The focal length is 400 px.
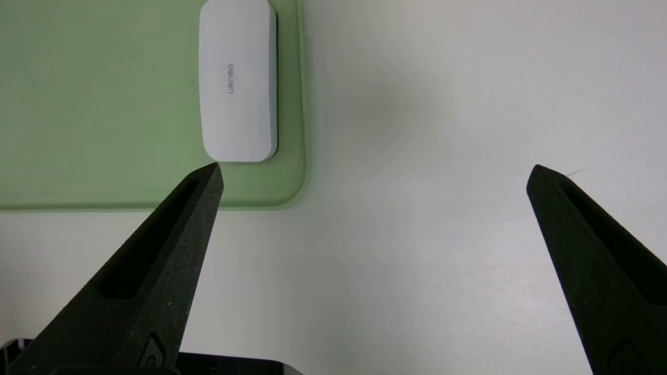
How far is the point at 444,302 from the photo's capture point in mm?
325

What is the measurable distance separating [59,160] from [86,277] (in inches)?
4.76

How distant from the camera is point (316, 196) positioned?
0.34 meters

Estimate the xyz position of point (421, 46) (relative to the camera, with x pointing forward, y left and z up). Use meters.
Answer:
(0.314, -0.069, 0.110)

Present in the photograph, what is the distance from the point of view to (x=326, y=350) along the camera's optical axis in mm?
353

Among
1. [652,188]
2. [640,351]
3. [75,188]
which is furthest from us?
[75,188]

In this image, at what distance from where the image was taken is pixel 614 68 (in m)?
0.28

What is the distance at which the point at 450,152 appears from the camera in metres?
0.31

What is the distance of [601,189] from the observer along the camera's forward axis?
0.29 meters

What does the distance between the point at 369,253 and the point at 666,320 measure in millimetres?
273

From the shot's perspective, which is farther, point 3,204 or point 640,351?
point 3,204

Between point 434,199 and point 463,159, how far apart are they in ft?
0.12

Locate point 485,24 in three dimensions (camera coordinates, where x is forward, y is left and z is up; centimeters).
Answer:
(30.2, -11.5, 12.3)

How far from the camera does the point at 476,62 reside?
305 mm

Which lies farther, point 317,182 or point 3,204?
point 3,204

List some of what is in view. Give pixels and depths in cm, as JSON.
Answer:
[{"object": "bare counter", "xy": [466, 94], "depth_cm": 30.8}, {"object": "green tray", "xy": [63, 126], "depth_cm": 39.8}]

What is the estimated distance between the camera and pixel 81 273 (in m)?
0.41

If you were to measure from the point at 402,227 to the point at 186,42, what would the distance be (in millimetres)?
248
